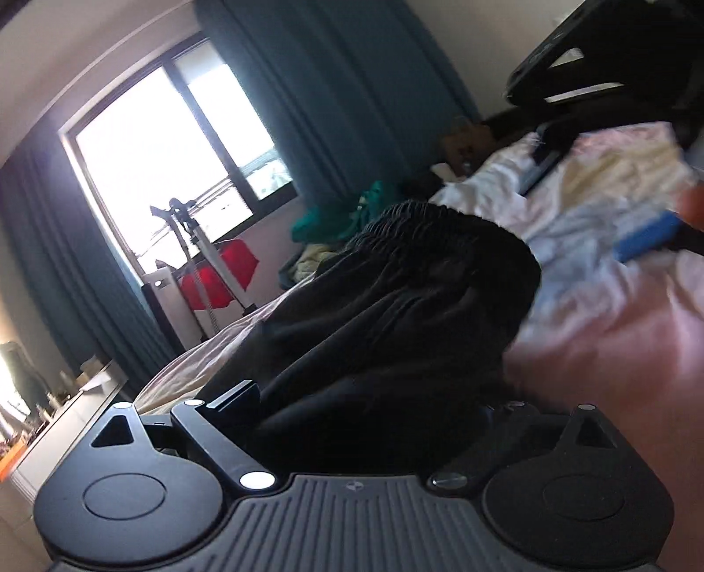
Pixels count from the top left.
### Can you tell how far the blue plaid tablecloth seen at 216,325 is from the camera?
I don't see any blue plaid tablecloth in this image.

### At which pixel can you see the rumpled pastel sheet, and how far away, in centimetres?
594,317, 20.5 centimetres

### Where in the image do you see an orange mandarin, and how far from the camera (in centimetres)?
I don't see any orange mandarin in this image.

